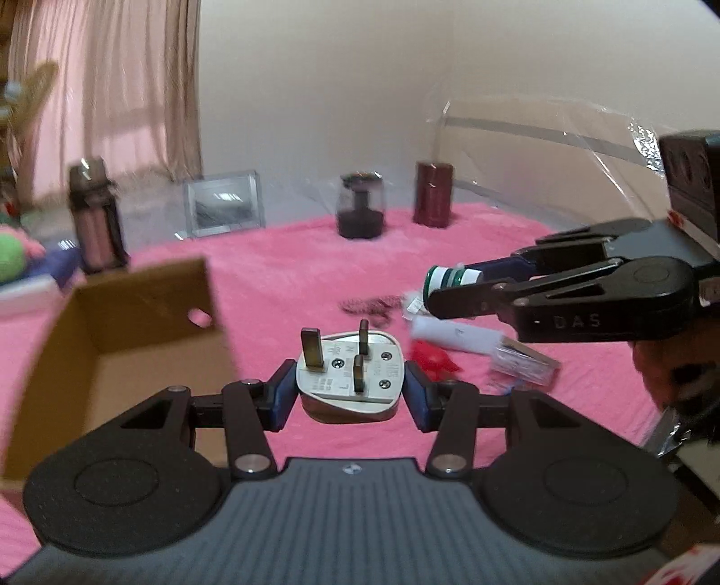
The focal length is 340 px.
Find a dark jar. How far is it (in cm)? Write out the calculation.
Pixel: (360, 205)
Opposite edges: (336, 205), (384, 205)
Size in the image = 384 - 336 = 48 px
True size ≈ 12.4 cm
Depth = focal length × true size / size in the image = 340 × 12.4 / 48 = 87.8 cm
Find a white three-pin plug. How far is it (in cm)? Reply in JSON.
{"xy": [349, 383], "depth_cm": 13.3}
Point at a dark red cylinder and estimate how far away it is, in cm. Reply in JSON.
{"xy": [433, 194], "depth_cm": 90.3}
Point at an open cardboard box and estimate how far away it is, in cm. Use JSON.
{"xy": [135, 324], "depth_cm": 40.9}
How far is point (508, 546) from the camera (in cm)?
3.7
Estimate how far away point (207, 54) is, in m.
1.07
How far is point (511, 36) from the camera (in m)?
1.15
